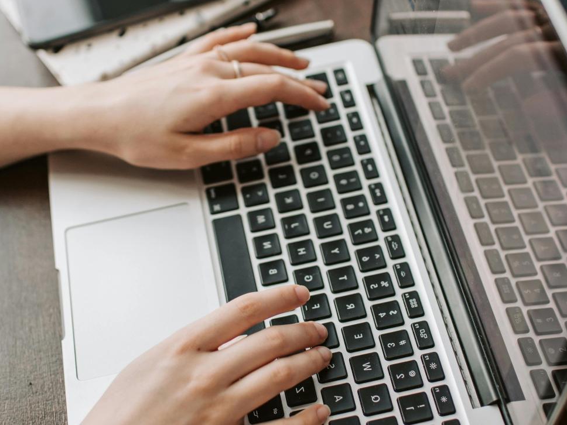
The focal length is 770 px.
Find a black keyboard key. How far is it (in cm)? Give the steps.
Pixel: (235, 259)
Endpoints: (225, 218), (251, 332)
Apparent size = √((251 − 225)² + (332 − 218)²) = 117 px
Real size ≈ 7.8 cm
Distance from the camera = focal length × real size / apparent size = 770 × 7.8 / 117 = 51.3 cm
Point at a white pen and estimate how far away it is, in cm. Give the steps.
Pixel: (262, 37)
Endpoints: (128, 70), (335, 26)
Apparent size = √((335 − 128)² + (70 − 26)²) = 212 px
Real size ≈ 16.4 cm
Distance from the camera = focal length × real size / apparent size = 770 × 16.4 / 212 = 59.6 cm
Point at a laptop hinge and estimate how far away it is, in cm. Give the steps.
Pixel: (436, 256)
Endpoints: (375, 85), (487, 403)
Apparent size = √((487 − 375)² + (403 − 85)²) = 337 px
Real size ≈ 21.9 cm
Distance from the camera = focal length × real size / apparent size = 770 × 21.9 / 337 = 50.0 cm
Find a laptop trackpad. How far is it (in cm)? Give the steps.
Pixel: (132, 286)
Endpoints: (81, 378), (180, 204)
Apparent size = √((180 − 81)² + (378 − 204)²) = 200 px
Real size ≈ 13.2 cm
Distance from the camera = focal length × real size / apparent size = 770 × 13.2 / 200 = 50.8 cm
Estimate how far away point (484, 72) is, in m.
0.437
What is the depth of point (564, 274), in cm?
39.5
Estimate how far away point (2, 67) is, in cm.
60.8
